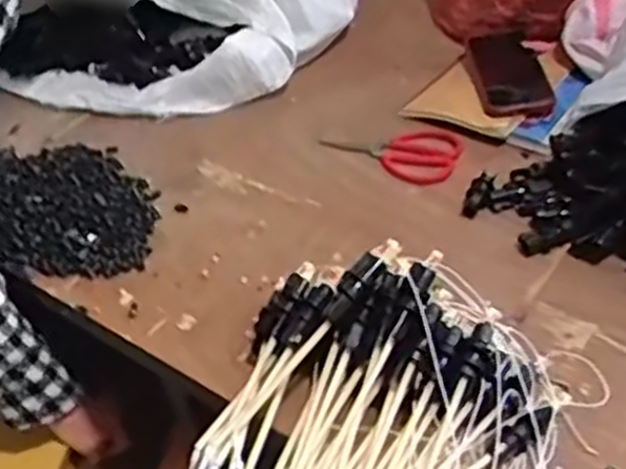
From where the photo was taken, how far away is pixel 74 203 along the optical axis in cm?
90.0

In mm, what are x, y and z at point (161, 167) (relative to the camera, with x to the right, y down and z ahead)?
(-176, -78, 947)

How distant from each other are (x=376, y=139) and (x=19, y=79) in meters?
0.531

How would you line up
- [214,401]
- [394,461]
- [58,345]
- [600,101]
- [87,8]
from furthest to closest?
[87,8] > [58,345] > [600,101] > [214,401] > [394,461]

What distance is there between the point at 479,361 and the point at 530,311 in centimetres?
13.2

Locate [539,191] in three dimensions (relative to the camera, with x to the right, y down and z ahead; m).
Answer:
(0.228, -0.043, 0.819)

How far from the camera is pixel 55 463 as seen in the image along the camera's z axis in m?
0.870

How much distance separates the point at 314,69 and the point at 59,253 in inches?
15.58

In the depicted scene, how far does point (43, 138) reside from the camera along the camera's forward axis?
102.6 centimetres

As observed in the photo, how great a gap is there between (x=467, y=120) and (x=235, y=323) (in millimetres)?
367

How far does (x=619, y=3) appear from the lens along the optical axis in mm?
923

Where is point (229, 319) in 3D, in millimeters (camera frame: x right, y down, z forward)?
(-78, 80, 766)

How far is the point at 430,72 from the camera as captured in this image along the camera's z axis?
40.38 inches

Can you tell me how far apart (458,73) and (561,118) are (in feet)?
0.450

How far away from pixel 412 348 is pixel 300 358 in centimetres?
9.1

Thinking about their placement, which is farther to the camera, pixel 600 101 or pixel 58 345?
pixel 58 345

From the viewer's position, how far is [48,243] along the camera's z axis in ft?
2.815

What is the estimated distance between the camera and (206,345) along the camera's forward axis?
0.739 meters

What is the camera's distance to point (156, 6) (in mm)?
1124

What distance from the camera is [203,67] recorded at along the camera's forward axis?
1001mm

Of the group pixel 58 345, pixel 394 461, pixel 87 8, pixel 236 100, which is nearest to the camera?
pixel 394 461

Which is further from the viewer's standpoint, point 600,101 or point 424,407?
point 600,101

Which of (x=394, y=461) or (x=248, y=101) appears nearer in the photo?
(x=394, y=461)
